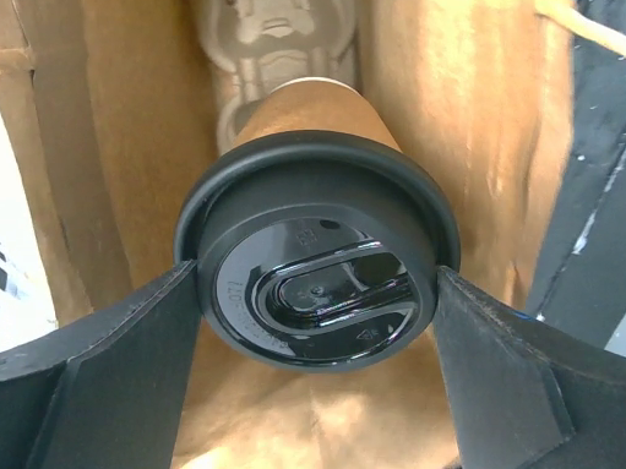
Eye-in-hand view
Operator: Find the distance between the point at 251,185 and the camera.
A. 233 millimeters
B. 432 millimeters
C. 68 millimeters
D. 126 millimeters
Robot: D.
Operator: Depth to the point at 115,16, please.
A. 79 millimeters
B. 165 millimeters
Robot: B.
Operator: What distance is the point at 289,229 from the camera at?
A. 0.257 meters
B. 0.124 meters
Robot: B.
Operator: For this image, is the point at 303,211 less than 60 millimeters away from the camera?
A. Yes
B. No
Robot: B.
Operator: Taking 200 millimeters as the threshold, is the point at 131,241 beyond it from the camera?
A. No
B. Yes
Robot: A.
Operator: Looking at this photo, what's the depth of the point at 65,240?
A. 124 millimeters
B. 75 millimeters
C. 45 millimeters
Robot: A.
